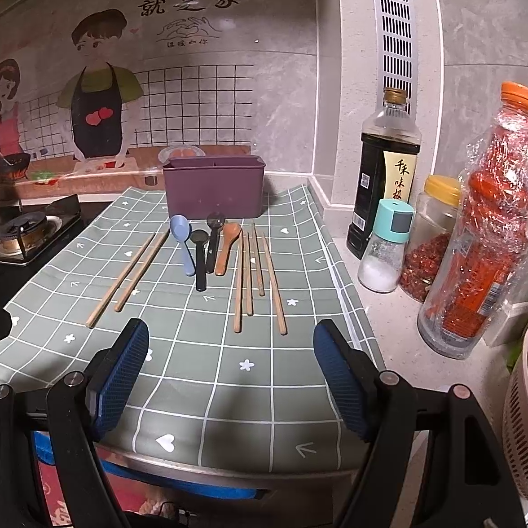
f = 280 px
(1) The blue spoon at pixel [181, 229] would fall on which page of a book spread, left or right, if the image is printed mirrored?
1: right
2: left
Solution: 1
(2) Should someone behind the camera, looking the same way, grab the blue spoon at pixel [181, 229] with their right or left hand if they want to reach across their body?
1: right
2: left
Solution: 1
